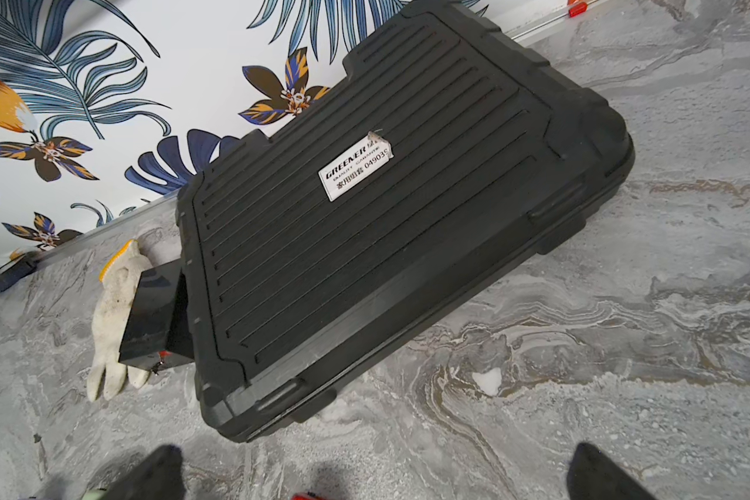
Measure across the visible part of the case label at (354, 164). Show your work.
Actual span ~ 6.6 cm
Edge pixels: (324, 188), (386, 140)
Span in the image = sqrt((386 - 324)**2 + (188 - 140)**2) = 78 px
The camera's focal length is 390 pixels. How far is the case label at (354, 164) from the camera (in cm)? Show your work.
Distance from the camera = focal length * actual span / span in the image = 390 * 6.6 / 78 = 33.0 cm
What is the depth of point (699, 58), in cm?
33.1
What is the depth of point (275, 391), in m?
0.284
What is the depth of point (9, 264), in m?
0.716
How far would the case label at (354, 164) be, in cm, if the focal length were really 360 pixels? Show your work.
Distance from the camera = focal length * actual span / span in the image = 360 * 6.6 / 78 = 30.5 cm
